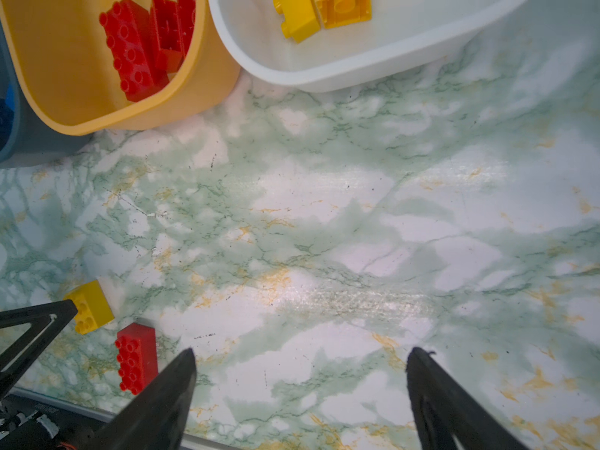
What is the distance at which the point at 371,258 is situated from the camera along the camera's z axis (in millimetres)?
193

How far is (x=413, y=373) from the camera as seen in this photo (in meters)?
0.087

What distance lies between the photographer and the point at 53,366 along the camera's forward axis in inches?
13.52

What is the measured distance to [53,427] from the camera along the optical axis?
34.4 cm

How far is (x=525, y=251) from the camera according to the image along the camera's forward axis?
164 mm

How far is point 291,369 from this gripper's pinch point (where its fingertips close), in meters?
0.154

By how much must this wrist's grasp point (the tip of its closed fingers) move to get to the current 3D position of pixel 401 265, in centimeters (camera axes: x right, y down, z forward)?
(7.7, -2.1, 9.2)

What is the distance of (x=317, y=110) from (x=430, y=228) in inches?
4.48

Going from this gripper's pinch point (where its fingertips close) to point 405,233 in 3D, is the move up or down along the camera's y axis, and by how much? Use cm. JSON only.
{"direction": "up", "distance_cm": 4.3}

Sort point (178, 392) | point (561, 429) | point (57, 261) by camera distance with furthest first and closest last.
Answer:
point (57, 261), point (561, 429), point (178, 392)

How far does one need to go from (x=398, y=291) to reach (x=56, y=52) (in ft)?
1.049

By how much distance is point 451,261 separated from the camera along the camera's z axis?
17.8cm

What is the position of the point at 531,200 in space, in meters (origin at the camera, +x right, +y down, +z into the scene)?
(0.145, -0.015, 0.159)

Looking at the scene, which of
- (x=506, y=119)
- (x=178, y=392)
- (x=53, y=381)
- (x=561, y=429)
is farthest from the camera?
(x=53, y=381)

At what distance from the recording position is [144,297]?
0.873 ft

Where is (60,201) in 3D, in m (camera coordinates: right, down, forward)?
(-0.268, -0.025, 0.279)

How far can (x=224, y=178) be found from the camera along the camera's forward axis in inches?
8.52

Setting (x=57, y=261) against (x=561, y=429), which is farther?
(x=57, y=261)

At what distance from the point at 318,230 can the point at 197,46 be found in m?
0.135

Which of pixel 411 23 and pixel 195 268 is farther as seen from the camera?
pixel 195 268

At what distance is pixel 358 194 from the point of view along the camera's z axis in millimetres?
187

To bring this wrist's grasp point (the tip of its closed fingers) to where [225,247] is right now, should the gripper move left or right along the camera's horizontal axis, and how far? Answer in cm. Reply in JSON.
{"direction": "left", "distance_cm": 6.5}

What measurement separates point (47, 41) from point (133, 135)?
7.9cm

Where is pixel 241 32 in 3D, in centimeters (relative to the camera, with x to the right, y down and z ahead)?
(-3.3, -10.3, 14.1)

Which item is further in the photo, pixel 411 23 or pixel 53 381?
pixel 53 381

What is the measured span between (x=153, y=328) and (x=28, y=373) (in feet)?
0.889

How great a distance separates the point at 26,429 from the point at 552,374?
58.0 centimetres
